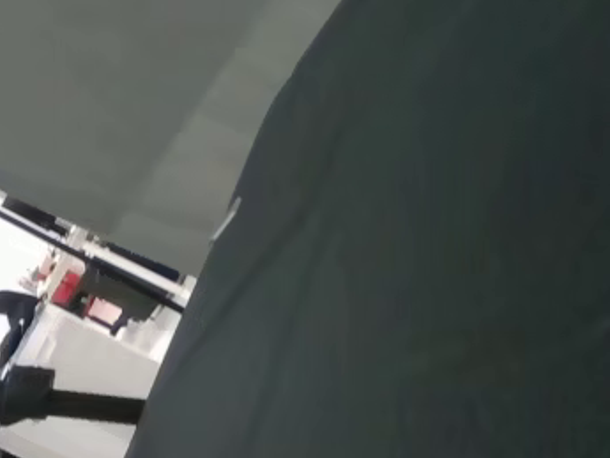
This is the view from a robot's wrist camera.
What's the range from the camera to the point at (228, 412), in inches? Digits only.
19.2

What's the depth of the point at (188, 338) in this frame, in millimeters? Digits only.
695

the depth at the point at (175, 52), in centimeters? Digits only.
212.8

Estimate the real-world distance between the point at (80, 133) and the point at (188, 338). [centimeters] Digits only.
176.7

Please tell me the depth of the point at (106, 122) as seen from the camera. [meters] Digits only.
2.340

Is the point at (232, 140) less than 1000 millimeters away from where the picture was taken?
No.

